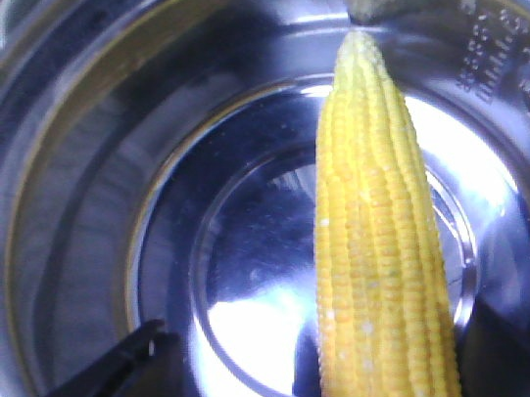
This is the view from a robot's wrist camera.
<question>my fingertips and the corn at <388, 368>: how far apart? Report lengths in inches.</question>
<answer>0.7 inches</answer>
